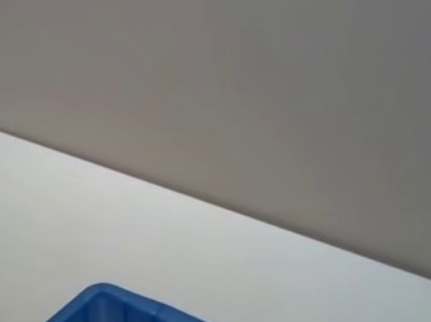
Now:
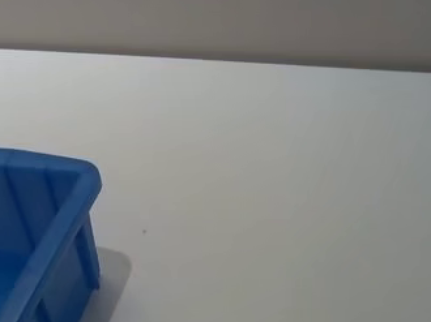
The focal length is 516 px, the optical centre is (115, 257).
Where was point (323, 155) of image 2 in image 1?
out of view
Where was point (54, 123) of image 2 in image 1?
[263, 297]
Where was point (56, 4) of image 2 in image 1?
[281, 186]
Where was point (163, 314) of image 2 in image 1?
out of view
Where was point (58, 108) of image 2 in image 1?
[267, 283]
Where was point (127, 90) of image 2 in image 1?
[334, 284]
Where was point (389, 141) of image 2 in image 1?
out of view
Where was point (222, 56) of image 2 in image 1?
[429, 274]
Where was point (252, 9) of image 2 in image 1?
out of view
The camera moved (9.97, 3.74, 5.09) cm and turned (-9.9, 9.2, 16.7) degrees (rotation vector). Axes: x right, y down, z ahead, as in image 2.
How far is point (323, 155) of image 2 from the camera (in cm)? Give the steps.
In image 1: out of view, so can't triangulate
Depth ≈ 34.6 cm
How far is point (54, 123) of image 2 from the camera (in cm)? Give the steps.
In image 1: (263, 297)
Lens distortion: small
Corrected for the turn = (263, 297) rotated by (9.9, -9.2, -16.7) degrees = (171, 177)
Shift in x = 171 - 54 = 117 px
Pixels from centre = 171 - 115 = 56 px
Depth = (focal length · move right - pixels from centre · move ahead) / shift = (516 · 9.97 - 56 · 5.09) / 117 = (5144.52 - 285.04) / 117 = 4859.48 / 117 = 41.5 cm
